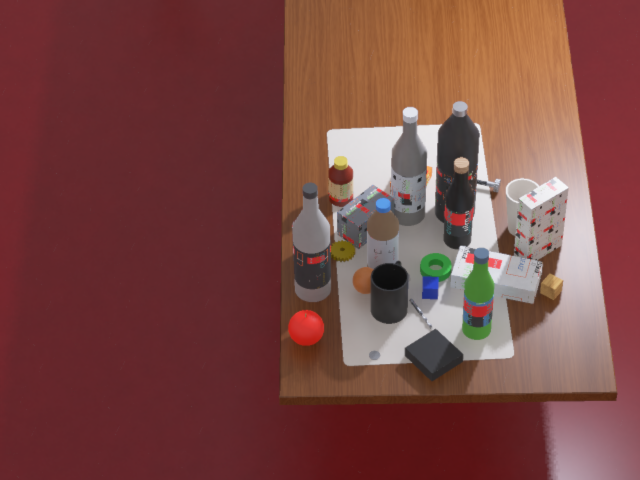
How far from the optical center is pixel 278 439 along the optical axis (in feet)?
14.81

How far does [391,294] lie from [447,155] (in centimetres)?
32.8

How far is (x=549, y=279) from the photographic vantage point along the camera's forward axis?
13.053ft

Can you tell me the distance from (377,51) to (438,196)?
1.848ft

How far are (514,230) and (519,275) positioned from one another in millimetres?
152

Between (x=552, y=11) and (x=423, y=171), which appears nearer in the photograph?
(x=423, y=171)

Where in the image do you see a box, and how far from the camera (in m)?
(541, 220), 3.971 m

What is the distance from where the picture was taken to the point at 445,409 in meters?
4.57

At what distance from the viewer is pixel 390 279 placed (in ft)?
12.98

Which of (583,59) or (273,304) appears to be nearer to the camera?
(273,304)

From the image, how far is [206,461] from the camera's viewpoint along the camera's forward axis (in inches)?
176.10

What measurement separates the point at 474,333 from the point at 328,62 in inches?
35.51

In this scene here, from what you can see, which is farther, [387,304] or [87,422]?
[87,422]

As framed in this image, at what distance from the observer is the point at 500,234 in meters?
4.11

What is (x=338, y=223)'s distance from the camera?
4.09m

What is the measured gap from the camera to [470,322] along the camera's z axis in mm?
3879

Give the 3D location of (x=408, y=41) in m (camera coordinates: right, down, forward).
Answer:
(0.210, -0.471, 4.543)

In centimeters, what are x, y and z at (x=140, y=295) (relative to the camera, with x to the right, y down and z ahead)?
(-45.2, 14.0, 482.7)
